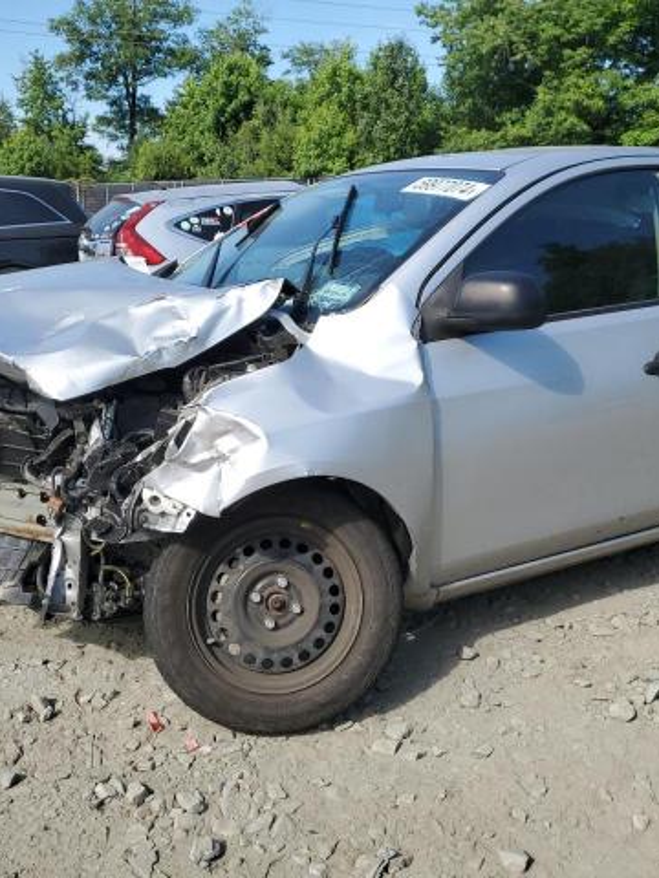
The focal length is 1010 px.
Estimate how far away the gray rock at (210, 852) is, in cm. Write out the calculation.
Endpoints: (188, 852), (225, 852)
Real size: about 9.9 cm
Size in the image = 225 - 188 = 37 px
Distance = focal length * real size / size in the image = 1010 * 9.9 / 37 = 270.2 cm
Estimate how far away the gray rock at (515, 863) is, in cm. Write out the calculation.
Endpoints: (498, 859), (533, 862)
Real size: about 9.1 cm
Size in the image = sqrt((533 - 498)^2 + (862 - 859)^2) = 35 px
Distance = focal length * real size / size in the image = 1010 * 9.1 / 35 = 262.6 cm
